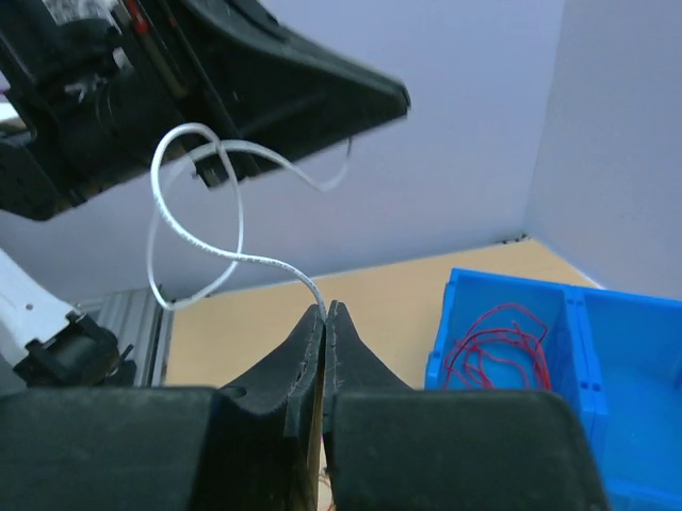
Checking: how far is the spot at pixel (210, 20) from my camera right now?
18.0 cm

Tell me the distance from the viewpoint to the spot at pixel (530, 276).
74.3 cm

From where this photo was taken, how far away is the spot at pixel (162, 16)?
18.2 cm

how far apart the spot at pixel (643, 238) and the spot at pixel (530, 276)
17.8 cm

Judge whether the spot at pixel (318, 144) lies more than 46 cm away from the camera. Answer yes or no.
No

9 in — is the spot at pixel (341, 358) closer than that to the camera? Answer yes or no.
Yes

